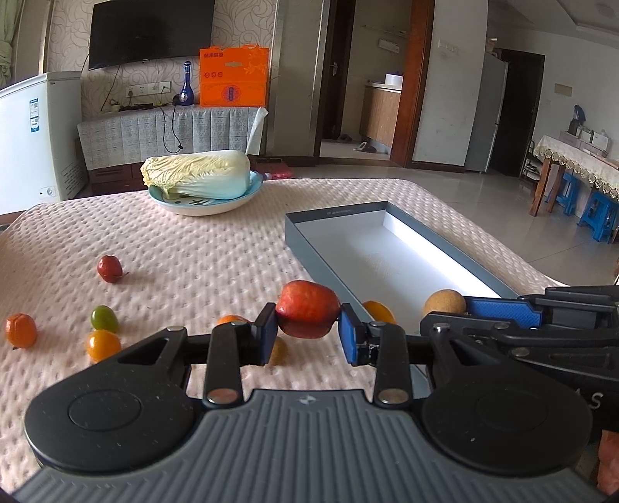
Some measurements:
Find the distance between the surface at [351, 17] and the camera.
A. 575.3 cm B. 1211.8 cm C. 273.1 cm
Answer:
C.
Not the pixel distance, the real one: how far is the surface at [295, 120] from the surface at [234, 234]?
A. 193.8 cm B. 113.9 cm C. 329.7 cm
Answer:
A.
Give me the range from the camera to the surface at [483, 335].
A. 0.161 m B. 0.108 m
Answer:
B.
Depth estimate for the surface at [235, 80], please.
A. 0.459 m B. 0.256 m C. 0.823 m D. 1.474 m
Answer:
D.
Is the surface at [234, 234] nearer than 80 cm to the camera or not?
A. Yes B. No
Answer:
A.
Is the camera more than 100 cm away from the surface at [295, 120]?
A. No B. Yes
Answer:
B.
